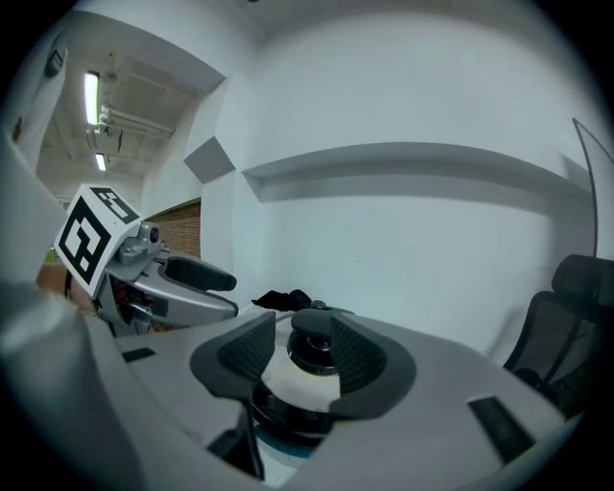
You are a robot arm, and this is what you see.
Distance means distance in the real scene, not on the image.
> I want to know how far the spot at column 312, row 195 is from the spot at column 371, row 153.
~12.8 inches
> Estimate the distance from the camera to the spot at column 296, row 272.
~29.6 inches
> Find the distance between the spot at column 371, row 153 and the camera.
~19.2 inches
> Measure the straight-line distance from the spot at column 366, row 301 to the spot at column 249, row 303.
~25.1 inches
